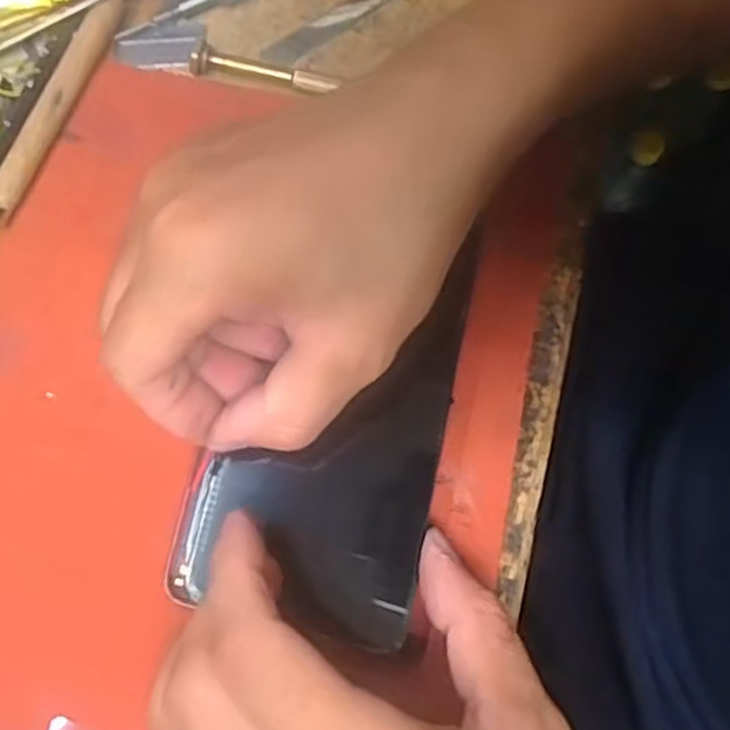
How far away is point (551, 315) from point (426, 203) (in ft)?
0.362

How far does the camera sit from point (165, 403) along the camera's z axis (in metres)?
0.234

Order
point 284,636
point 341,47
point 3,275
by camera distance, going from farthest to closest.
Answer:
1. point 341,47
2. point 3,275
3. point 284,636

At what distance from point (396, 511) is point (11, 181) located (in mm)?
354

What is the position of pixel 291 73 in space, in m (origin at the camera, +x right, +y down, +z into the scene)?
(-0.029, -0.117, 0.310)

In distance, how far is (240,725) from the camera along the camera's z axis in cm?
20.0

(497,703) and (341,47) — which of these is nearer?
(497,703)

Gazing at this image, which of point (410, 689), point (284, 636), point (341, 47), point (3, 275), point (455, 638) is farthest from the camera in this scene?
point (341, 47)

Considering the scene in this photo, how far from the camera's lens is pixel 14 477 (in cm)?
27.5

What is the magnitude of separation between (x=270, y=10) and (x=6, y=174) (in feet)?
0.425

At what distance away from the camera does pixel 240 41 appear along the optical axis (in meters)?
0.319

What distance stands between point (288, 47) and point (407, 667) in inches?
9.42

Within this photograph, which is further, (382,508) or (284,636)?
(382,508)

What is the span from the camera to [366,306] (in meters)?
0.214

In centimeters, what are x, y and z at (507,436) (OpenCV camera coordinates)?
(5.0, 2.5, 28.6)

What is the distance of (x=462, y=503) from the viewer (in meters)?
0.277

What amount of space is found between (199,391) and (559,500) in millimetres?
260

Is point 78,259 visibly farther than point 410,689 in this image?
Yes

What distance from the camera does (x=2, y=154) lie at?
28.6 cm

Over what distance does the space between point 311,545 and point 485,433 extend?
0.269 meters

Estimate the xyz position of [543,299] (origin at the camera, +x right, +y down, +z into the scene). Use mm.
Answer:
(66, -25, 303)

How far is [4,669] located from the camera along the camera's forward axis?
25.7 centimetres

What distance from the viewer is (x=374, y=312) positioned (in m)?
0.216
